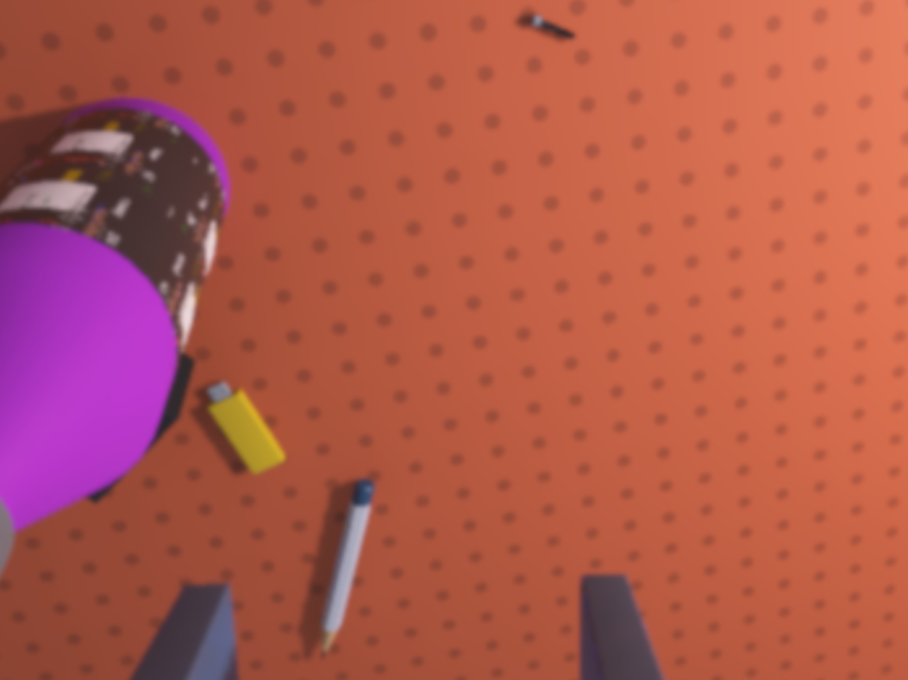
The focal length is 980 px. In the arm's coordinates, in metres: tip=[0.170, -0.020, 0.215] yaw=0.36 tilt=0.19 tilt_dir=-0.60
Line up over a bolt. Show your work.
Bolt: at (552, 27)
Spot straight below the gripper: (368, 125)
Offset right in the image ≈ 0.070 m
Offset up in the image ≈ 0.033 m
Image right, in the arm's axes = (cos(yaw), sin(yaw)) = (cos(0.36), sin(0.36)) = (0.936, 0.352)
Image up, in the arm's axes = (-sin(yaw), cos(yaw)) = (-0.352, 0.936)
Move = offset right × image right + offset up × image up = 0.070 × (0.936, 0.352) + 0.033 × (-0.352, 0.936) = (0.054, 0.056) m
Target = tip + move = (0.170, -0.020) + (0.054, 0.056) = (0.224, 0.036) m
Length of the move = √(0.054² + 0.056²) = 0.078 m
Already lined up (within 0.02 m)? 0.078 ≥ 0.02, so no
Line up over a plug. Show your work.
Plug: at (244, 427)
Spot straight below the gripper: (368, 125)
Offset right in the image ≈ -0.059 m
Offset up in the image ≈ -0.126 m
Image right, in the arm's axes = (cos(yaw), sin(yaw)) = (cos(0.36), sin(0.36)) = (0.936, 0.352)
Image up, in the arm's axes = (-sin(yaw), cos(yaw)) = (-0.352, 0.936)
Move = offset right × image right + offset up × image up = -0.059 × (0.936, 0.352) + (-0.126) × (-0.352, 0.936) = (-0.011, -0.139) m
Target = tip + move = (0.170, -0.020) + (-0.011, -0.139) = (0.159, -0.159) m
Length of the move = √((-0.011)² + (-0.139)²) = 0.139 m
Already lined up (within 0.02 m)? 0.139 ≥ 0.02, so no
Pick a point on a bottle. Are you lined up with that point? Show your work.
Bottle: at (21, 365)
Spot straight below the gripper: (368, 125)
Offset right in the image ≈ -0.075 m
Offset up in the image ≈ -0.002 m
Image right, in the arm's axes = (cos(yaw), sin(yaw)) = (cos(0.36), sin(0.36)) = (0.936, 0.352)
Image up, in the arm's axes = (-sin(yaw), cos(yaw)) = (-0.352, 0.936)
Move = offset right × image right + offset up × image up = -0.075 × (0.936, 0.352) + (-0.002) × (-0.352, 0.936) = (-0.069, -0.028) m
Target = tip + move = (0.170, -0.020) + (-0.069, -0.028) = (0.101, -0.048) m
Length of the move = √((-0.069)² + (-0.028)²) = 0.074 m
Lined up (within 0.02 m)? 0.074 ≥ 0.02, so no
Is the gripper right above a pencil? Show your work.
Pencil: at (345, 559)
Spot straight below the gripper: (368, 125)
Offset right in the image ≈ -0.023 m
Offset up in the image ≈ -0.198 m
Image right, in the arm's axes = (cos(yaw), sin(yaw)) = (cos(0.36), sin(0.36)) = (0.936, 0.352)
Image up, in the arm's axes = (-sin(yaw), cos(yaw)) = (-0.352, 0.936)
Move = offset right × image right + offset up × image up = -0.023 × (0.936, 0.352) + (-0.198) × (-0.352, 0.936) = (0.048, -0.193) m
Target = tip + move = (0.170, -0.020) + (0.048, -0.193) = (0.218, -0.213) m
Length of the move = √(0.048² + (-0.193)²) = 0.199 m
Lined up (within 0.02 m)? 0.199 ≥ 0.02, so no
